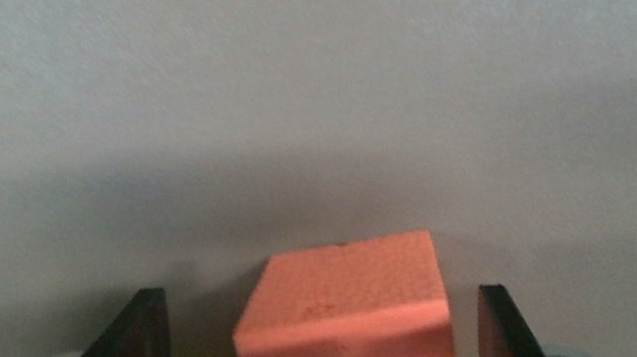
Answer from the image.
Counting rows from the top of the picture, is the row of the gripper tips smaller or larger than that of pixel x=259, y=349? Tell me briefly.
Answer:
The row number is smaller for the gripper tips.
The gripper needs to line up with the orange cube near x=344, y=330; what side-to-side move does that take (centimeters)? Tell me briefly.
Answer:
Roughly 0.7 cm right.
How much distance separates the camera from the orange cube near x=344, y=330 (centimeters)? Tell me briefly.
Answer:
13.8 cm, roughly.
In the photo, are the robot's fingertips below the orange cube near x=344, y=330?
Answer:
No.
